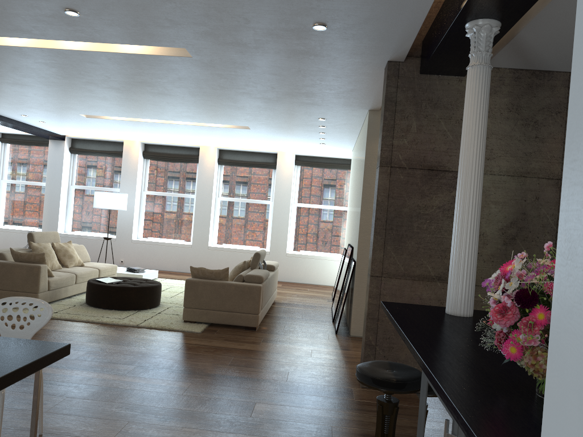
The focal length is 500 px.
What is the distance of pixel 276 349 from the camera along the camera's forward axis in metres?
5.71

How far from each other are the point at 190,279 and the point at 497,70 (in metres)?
4.33

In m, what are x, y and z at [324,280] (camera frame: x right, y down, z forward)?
(0.76, 1.43, 11.66)

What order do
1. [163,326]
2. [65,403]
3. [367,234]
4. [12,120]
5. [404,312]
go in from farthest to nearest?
[12,120], [367,234], [163,326], [65,403], [404,312]

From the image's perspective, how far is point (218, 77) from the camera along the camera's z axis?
5.64 meters

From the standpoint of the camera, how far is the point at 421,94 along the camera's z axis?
15.0 ft

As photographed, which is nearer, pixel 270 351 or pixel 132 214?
pixel 270 351

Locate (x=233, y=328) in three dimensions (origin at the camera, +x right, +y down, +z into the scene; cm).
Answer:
(-75, 143, 658)

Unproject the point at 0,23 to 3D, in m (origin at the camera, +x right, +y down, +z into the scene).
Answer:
(-2.57, -1.73, 4.46)

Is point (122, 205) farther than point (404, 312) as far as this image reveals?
Yes

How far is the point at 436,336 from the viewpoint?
2635 millimetres

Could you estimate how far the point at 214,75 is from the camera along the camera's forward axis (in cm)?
561

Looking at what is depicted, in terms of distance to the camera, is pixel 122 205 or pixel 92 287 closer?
pixel 92 287

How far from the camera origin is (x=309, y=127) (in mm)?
8244

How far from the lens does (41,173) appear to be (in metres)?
12.5

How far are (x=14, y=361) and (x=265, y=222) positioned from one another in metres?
9.82

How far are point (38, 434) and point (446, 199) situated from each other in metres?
3.64

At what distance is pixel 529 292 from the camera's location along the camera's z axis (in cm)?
167

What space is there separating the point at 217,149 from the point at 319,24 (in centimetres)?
827

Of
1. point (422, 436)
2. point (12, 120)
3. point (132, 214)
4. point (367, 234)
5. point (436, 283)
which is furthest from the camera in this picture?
point (132, 214)

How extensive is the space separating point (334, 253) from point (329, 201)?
1238mm

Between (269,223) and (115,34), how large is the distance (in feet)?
25.7

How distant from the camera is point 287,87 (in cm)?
587
